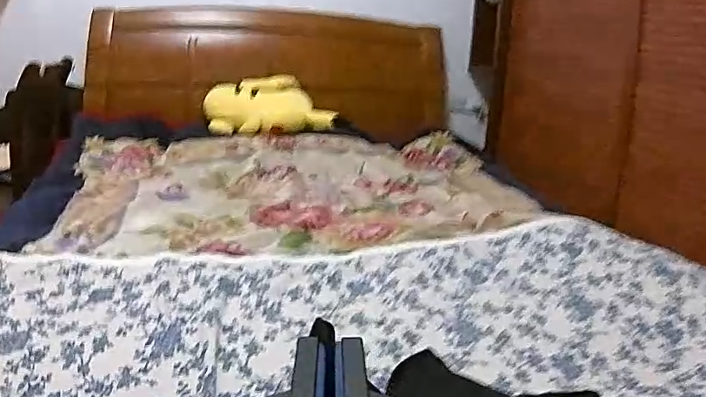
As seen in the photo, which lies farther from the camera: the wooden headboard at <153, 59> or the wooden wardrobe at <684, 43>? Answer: The wooden headboard lies farther out.
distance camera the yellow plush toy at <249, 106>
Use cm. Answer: Looks like 185.9 centimetres.
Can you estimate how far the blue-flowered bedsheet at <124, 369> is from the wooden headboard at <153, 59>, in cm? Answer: Approximately 160.4 centimetres.
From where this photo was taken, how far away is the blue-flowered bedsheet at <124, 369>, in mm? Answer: Estimated at 615 millimetres.
